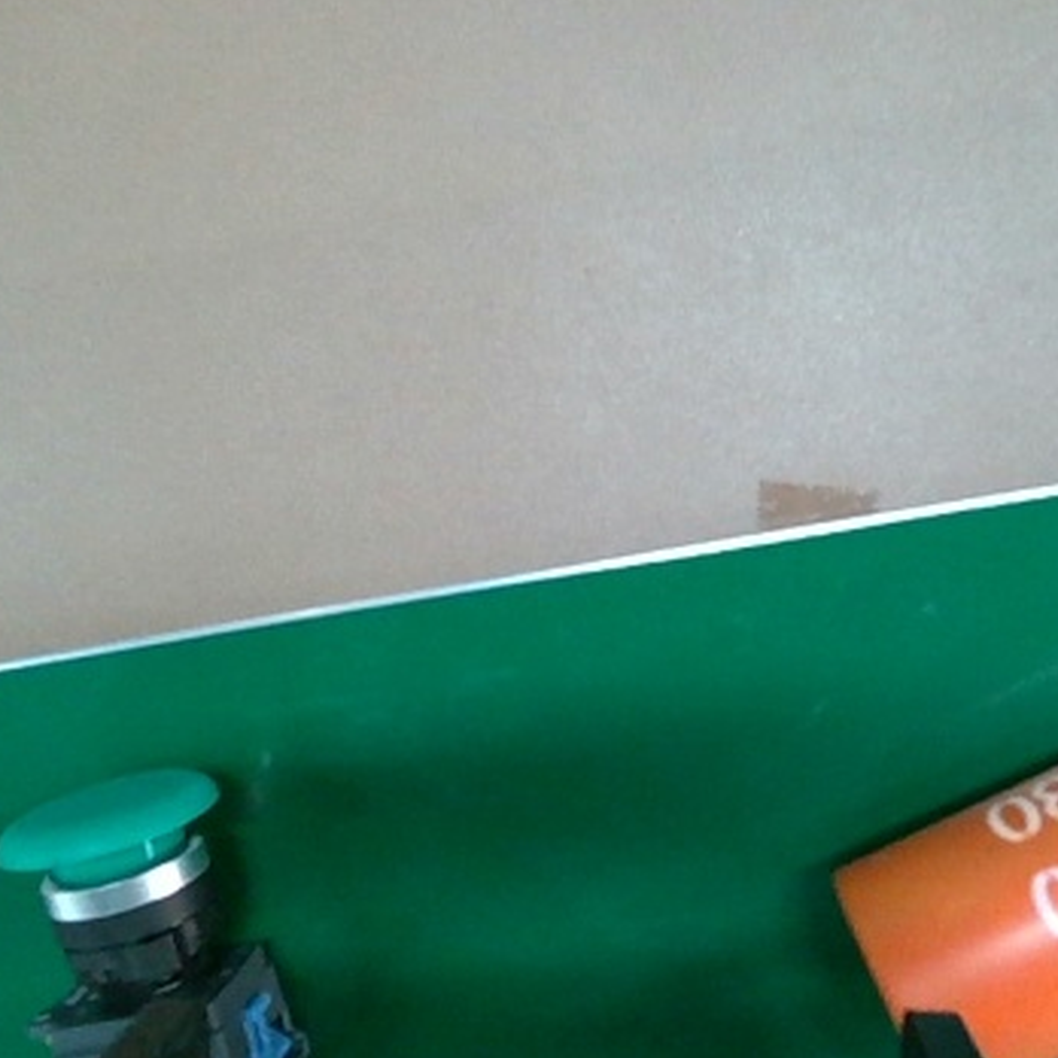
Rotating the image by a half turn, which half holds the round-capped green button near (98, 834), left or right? right
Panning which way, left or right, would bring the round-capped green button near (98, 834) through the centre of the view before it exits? left
